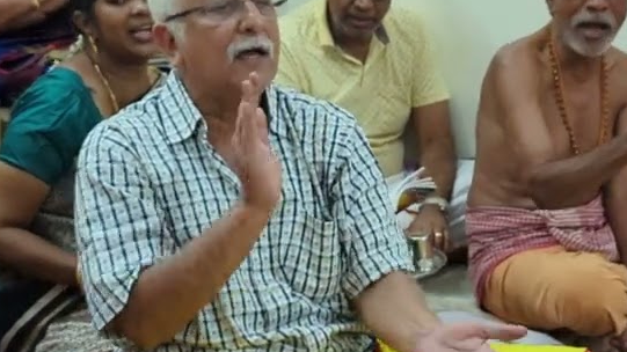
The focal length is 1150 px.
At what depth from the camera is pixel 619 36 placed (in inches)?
148

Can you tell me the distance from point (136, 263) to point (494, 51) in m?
2.31

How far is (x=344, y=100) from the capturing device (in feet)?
12.2

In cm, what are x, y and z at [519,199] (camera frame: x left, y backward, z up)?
(-57, -317, -7)

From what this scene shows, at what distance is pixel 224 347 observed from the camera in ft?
6.77

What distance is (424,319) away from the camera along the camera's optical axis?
2095 millimetres

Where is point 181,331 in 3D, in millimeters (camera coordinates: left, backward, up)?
(229, -2047, -271)

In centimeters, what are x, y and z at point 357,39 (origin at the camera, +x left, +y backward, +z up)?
(-14, -368, 44)

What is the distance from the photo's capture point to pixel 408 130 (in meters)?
4.01

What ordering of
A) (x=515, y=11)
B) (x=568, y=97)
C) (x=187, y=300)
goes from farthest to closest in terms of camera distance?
1. (x=515, y=11)
2. (x=568, y=97)
3. (x=187, y=300)

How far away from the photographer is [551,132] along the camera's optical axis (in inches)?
123

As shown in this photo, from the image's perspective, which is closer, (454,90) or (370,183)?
(370,183)

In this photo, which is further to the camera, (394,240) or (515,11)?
(515,11)

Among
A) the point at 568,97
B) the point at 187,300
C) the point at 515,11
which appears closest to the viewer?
the point at 187,300

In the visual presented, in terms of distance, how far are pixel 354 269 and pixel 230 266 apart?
38 centimetres

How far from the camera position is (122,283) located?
196cm

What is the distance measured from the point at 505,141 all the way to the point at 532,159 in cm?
11

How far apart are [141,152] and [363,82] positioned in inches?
69.4

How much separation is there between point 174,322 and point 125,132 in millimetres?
359

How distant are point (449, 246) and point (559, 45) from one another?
0.77 m

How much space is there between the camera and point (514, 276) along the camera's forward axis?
119 inches

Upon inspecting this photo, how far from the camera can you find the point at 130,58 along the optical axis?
3032 millimetres
